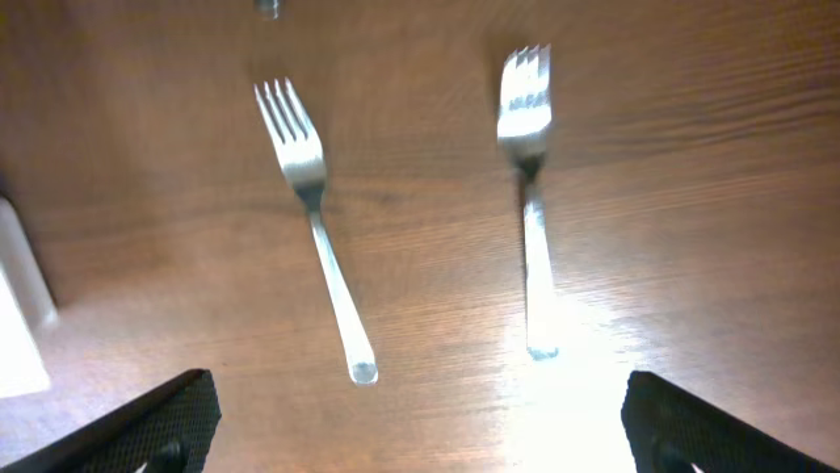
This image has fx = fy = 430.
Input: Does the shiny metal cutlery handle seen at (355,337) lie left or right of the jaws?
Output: left
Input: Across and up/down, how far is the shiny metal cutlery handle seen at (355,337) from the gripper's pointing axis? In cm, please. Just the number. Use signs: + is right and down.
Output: [-4, 10]
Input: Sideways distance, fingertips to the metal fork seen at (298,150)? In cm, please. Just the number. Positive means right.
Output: -7
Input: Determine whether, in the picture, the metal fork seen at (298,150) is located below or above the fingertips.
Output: above
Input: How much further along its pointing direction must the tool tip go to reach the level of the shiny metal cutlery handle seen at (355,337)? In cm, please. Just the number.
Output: 15
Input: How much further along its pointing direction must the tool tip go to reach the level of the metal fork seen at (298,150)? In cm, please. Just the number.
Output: 18
